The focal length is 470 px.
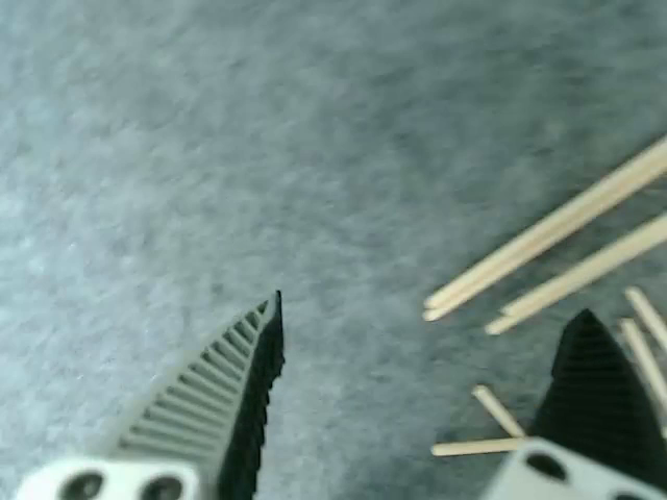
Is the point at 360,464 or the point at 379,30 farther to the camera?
the point at 360,464

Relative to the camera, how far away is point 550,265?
197mm

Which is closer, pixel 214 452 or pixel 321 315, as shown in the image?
pixel 214 452

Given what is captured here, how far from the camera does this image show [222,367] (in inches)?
3.96

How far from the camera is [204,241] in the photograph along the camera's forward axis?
0.636 ft

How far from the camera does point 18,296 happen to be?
0.203 metres

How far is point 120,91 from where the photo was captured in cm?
17.3

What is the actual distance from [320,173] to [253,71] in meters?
0.044

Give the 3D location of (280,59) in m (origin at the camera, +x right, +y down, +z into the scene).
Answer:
(-0.018, -0.070, 0.169)

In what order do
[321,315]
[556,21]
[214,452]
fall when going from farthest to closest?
[321,315] > [556,21] > [214,452]

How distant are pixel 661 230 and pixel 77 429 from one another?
0.898ft

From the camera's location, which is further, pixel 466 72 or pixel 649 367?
pixel 649 367

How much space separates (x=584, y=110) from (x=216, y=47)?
0.136 meters

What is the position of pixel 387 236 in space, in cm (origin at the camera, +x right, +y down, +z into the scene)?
(2.3, -0.7, 19.3)

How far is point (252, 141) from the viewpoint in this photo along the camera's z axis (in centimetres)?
17.9

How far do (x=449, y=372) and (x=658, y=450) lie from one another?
0.142 metres

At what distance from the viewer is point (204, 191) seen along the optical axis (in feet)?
0.611

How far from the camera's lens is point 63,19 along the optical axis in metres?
0.164

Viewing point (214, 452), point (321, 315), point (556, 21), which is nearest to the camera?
point (214, 452)

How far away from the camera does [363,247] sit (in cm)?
19.5

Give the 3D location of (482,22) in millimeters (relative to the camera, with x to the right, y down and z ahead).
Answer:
(52, -81, 165)

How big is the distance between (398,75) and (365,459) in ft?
0.591

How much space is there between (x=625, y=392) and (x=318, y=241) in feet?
0.411
